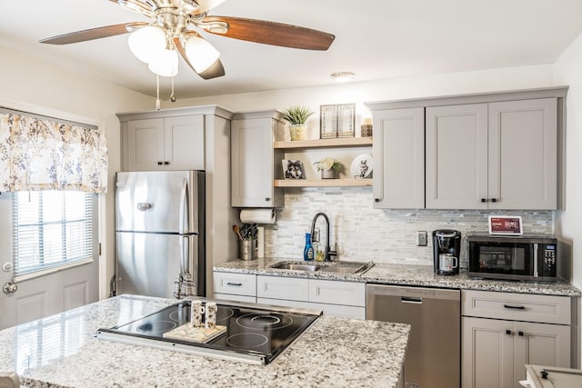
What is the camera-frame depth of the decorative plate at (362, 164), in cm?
337.5
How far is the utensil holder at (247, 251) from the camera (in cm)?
359.0
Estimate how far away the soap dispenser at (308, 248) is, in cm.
352.7
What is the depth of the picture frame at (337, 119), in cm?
341.6
